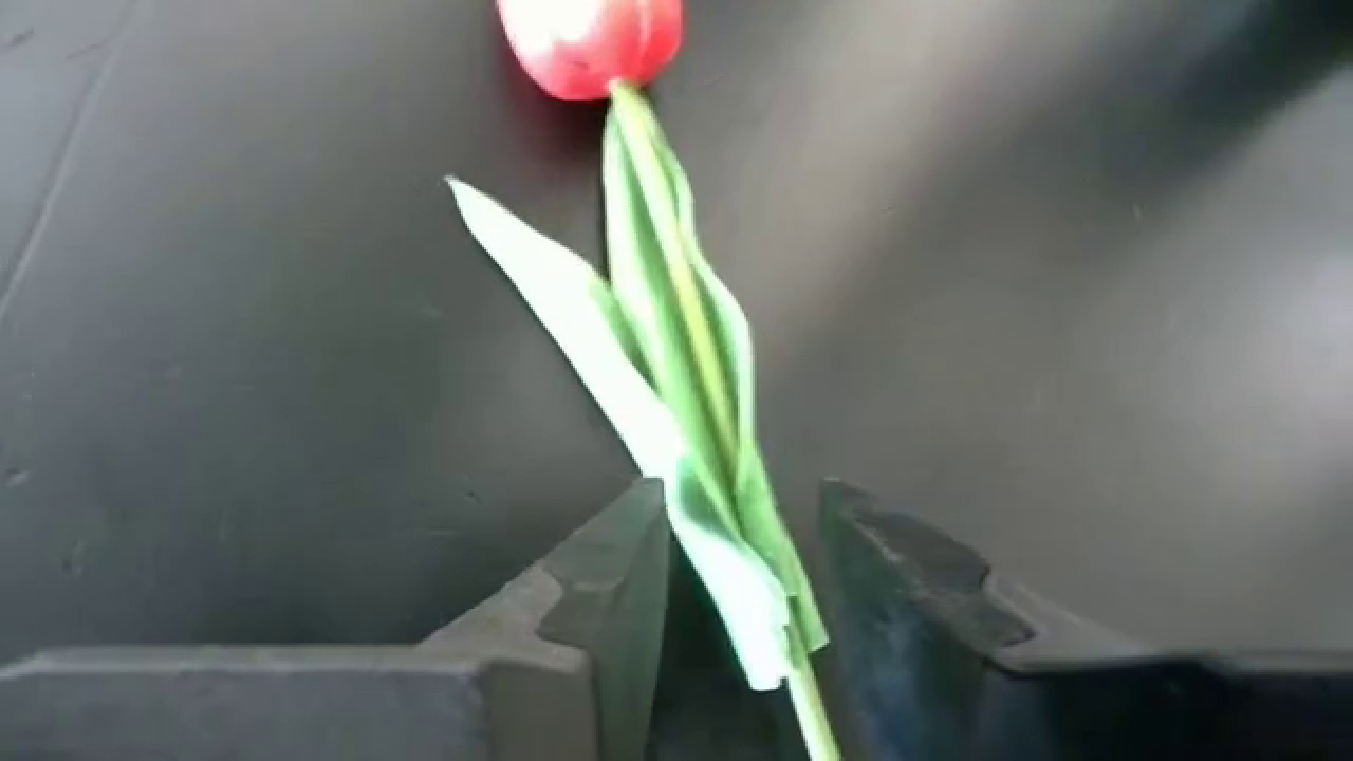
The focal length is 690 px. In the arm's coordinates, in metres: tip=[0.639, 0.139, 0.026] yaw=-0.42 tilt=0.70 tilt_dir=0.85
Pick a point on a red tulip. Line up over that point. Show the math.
Red tulip: pixel (588, 43)
Going straight down, the gripper lands at: (745, 506)
Error right in the picture ≈ -0.031 m
Error up in the picture ≈ 0.068 m
Picture right, in the arm's axes = (cos(yaw), sin(yaw)) = (cos(-0.42), sin(-0.42)) = (0.913, -0.408)
Picture up, in the arm's axes = (-sin(yaw), cos(yaw)) = (0.408, 0.913)
Move = error right * picture right + error up * picture up = -0.031 * (0.913, -0.408) + 0.068 * (0.408, 0.913) = (-0.001, 0.075) m
Target = tip + move = (0.639, 0.139) + (-0.001, 0.075) = (0.638, 0.214) m
Length of the move = sqrt((-0.001)^2 + 0.075^2) = 0.075 m
Lined up to begin with (within 0.02 m)? 0.075 >= 0.02, so no
